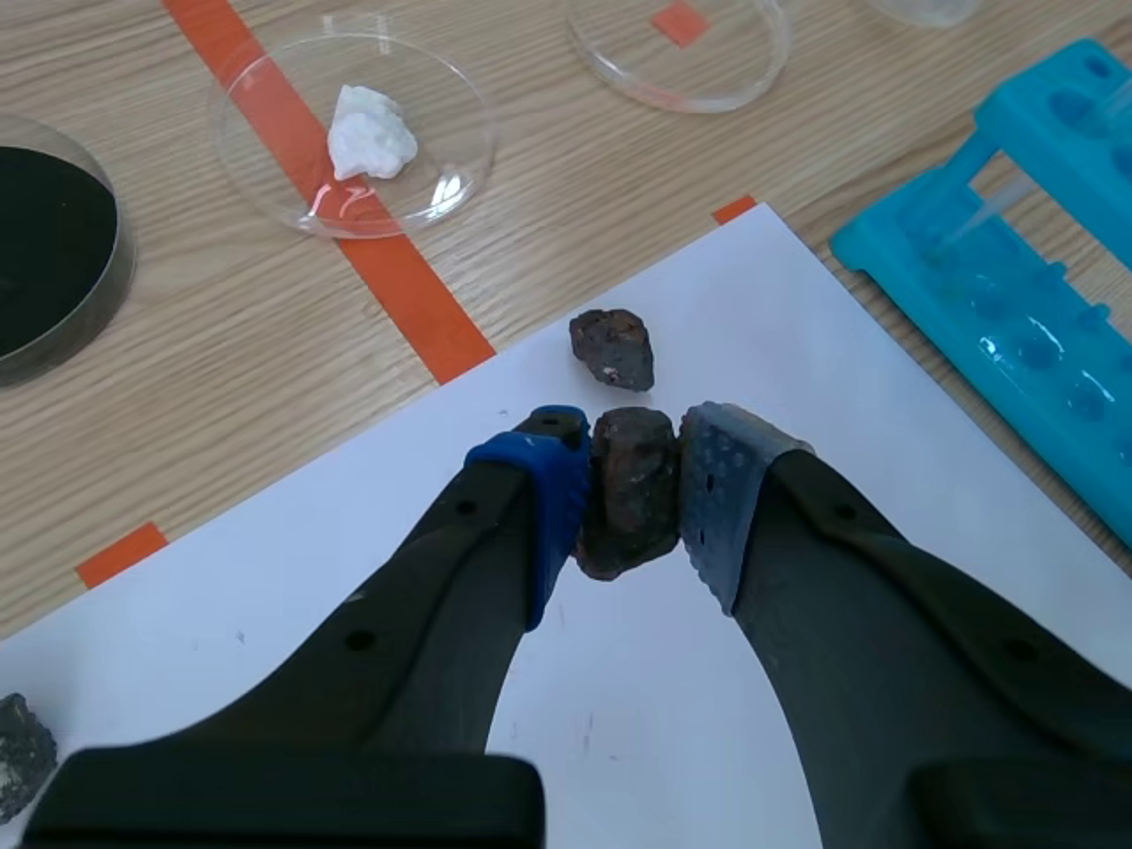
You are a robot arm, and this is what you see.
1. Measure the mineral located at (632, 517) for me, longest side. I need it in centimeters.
3.5 centimeters
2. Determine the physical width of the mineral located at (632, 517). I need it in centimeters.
1.9 centimeters
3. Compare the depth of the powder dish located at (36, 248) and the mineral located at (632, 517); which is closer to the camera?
the mineral
